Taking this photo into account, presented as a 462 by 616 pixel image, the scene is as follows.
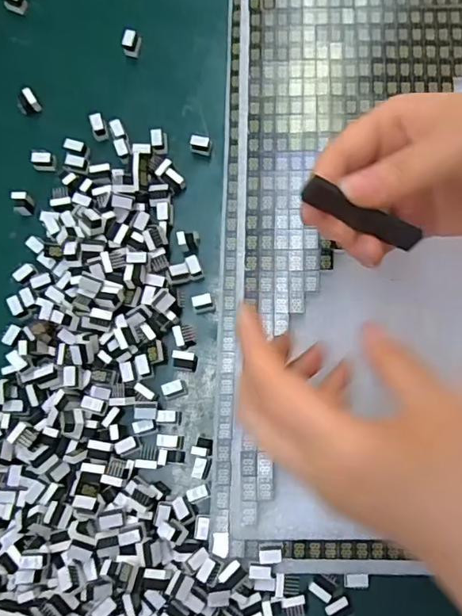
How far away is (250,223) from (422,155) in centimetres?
10.8

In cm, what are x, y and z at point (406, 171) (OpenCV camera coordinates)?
(7.5, -5.6, 20.9)

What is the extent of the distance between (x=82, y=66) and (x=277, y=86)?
0.459ft

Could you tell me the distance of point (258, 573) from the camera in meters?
0.255

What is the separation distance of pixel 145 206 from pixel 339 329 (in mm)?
147

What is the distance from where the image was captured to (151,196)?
0.331 meters

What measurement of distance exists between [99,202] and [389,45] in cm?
20.3

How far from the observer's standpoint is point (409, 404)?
190 millimetres

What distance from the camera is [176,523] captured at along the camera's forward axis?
27.3cm

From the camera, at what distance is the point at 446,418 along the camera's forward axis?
185 mm

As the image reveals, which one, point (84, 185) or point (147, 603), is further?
point (84, 185)

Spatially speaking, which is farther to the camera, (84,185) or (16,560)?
(84,185)

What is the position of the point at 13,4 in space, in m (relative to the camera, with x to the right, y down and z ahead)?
(-0.144, -0.205, 0.383)

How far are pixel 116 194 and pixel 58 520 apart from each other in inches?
7.37

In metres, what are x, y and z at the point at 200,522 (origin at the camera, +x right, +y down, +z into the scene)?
(-0.014, 0.119, 0.276)

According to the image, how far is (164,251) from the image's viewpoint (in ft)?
1.056

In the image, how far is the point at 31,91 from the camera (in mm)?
362

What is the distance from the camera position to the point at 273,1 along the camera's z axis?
0.329 metres

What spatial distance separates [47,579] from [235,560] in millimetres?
99

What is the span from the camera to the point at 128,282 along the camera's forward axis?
0.310 meters
